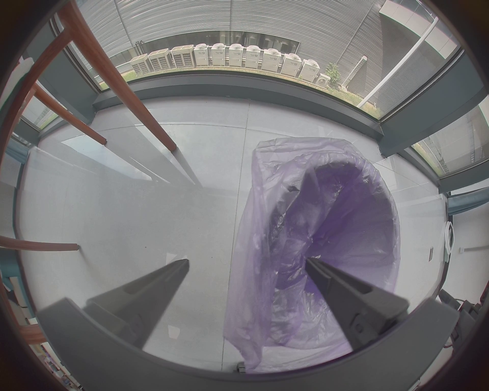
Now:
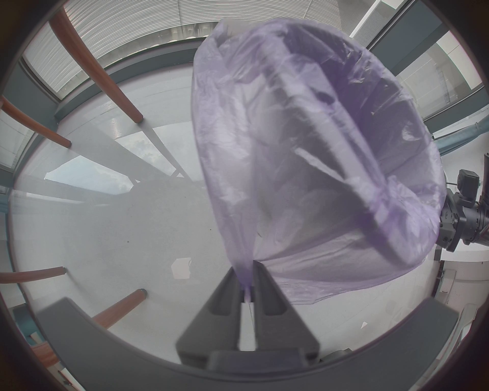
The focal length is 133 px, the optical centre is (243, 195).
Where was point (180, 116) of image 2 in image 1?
[208, 156]
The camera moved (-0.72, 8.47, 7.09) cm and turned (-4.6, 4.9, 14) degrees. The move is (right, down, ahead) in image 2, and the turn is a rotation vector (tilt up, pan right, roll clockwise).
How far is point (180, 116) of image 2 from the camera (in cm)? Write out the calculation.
In image 1: (208, 156)
Lens distortion: too large to triangulate
Estimated depth ~ 27.1 cm
